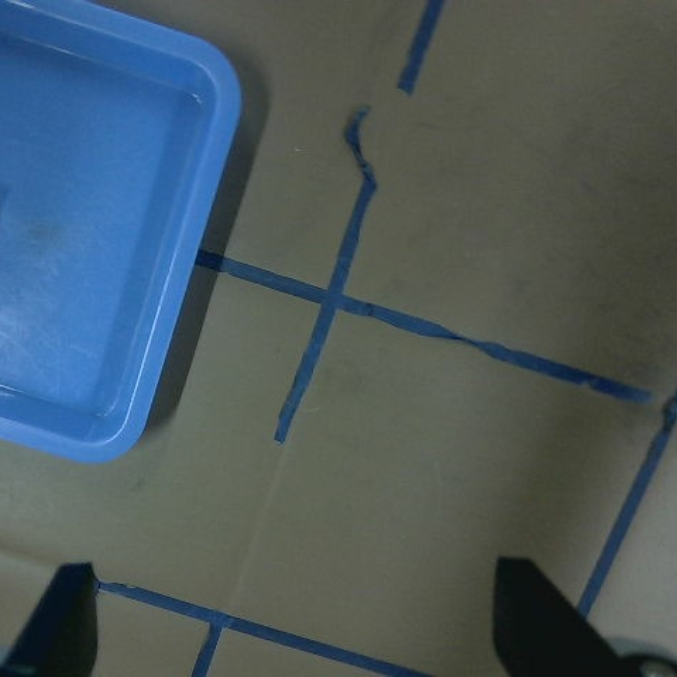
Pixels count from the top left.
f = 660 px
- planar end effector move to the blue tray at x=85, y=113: Left 11.0 centimetres and up 16.9 centimetres.
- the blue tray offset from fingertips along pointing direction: 26.7 centimetres.
